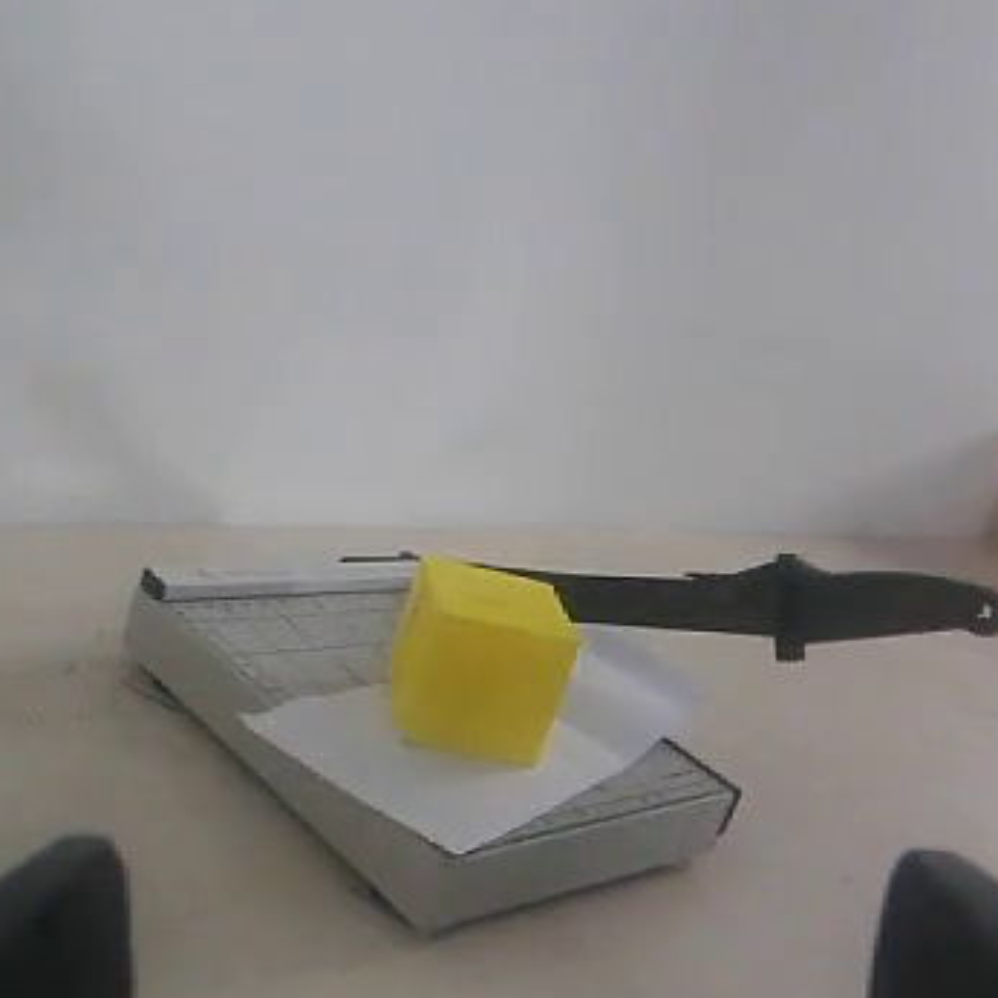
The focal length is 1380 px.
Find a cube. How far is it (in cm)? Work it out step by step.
Location: (488, 641)
Edges: (458, 752), (504, 576)
Size in the image = sqrt((504 - 458)**2 + (752 - 576)**2) = 182 px
True size ~ 7.8 cm
Depth = focal length * true size / size in the image = 1380 * 7.8 / 182 = 59.1 cm
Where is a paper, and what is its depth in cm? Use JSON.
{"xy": [630, 699], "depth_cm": 64.2}
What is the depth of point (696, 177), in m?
0.930
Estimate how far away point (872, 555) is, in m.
1.238
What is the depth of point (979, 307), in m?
1.236
